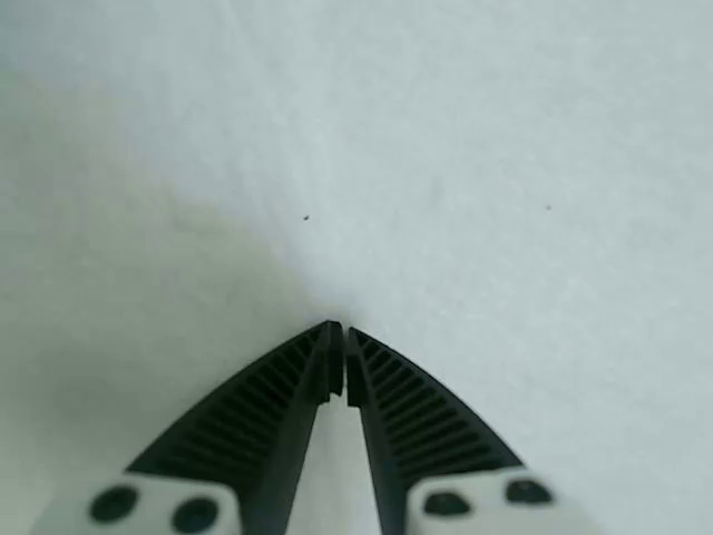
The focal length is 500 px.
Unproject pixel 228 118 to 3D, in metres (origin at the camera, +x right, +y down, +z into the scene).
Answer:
(-0.030, -0.032, 0.109)

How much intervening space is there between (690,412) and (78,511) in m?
0.144

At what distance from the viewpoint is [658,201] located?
12.3 centimetres

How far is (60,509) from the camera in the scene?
0.071 metres

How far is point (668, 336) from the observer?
131mm

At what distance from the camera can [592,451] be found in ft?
0.446

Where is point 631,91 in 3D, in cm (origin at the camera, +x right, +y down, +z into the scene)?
(6.1, -4.1, 11.6)

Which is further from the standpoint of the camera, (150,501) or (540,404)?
(540,404)

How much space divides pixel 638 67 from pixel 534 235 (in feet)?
0.145

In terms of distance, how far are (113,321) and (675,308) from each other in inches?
5.44

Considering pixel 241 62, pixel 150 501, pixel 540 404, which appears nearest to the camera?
pixel 150 501

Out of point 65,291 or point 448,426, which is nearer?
point 448,426

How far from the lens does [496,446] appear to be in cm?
8.7

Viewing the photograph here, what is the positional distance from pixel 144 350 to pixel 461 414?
75mm

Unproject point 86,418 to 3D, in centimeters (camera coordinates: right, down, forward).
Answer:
(-6.8, 3.6, 12.1)

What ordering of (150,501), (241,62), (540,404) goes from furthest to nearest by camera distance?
(540,404) → (241,62) → (150,501)

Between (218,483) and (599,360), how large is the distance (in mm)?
98

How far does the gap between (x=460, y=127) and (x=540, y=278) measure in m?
0.042

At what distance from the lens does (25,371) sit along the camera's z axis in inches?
4.62

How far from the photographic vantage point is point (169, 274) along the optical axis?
4.55 inches

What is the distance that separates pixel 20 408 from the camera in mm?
119

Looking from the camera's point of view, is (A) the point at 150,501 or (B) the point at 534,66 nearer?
(A) the point at 150,501

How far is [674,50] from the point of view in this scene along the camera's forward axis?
115 mm
